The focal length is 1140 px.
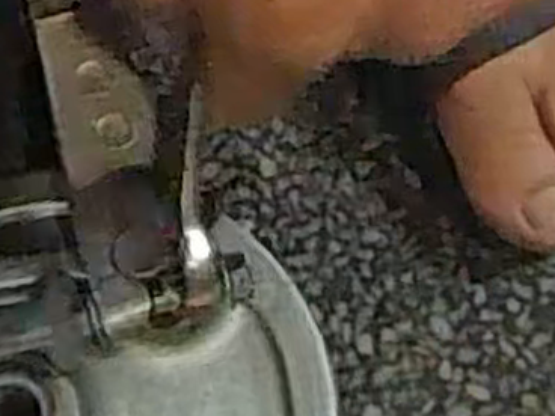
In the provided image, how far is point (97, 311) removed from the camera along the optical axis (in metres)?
0.237

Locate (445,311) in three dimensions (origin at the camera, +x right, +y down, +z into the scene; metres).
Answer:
(0.046, 0.028, 0.306)

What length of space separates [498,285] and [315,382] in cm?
7.9

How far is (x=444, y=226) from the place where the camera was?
31.5 cm

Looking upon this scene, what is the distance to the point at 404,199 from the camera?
12.60 inches

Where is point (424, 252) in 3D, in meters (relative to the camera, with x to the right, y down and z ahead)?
(0.041, 0.012, 0.313)

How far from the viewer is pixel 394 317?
0.307 meters

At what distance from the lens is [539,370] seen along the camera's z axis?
0.297 meters

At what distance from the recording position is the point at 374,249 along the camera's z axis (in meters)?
0.315

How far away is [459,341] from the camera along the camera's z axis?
302 mm

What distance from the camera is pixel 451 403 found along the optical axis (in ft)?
0.968

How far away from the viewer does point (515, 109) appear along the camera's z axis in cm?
28.9

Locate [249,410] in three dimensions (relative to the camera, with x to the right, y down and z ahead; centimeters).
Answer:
(-0.6, 4.5, 25.2)
